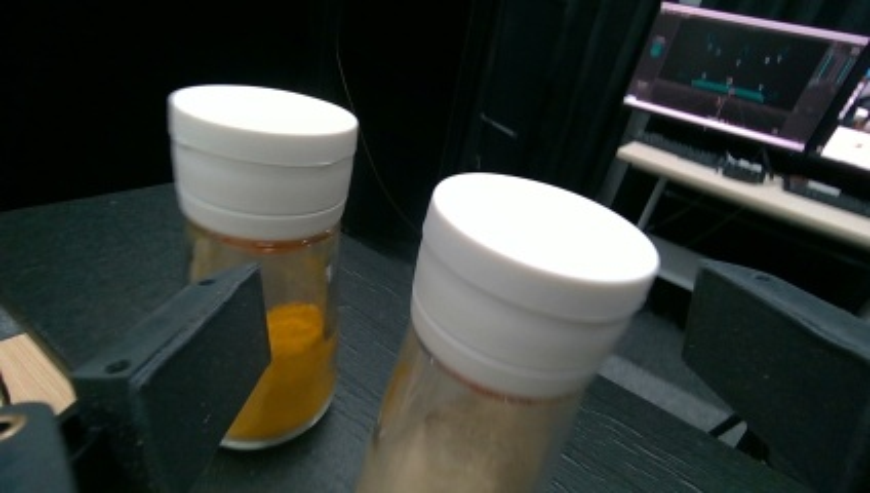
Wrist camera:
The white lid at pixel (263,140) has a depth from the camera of 0.121 metres.
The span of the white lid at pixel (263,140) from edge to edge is 0.052 metres.
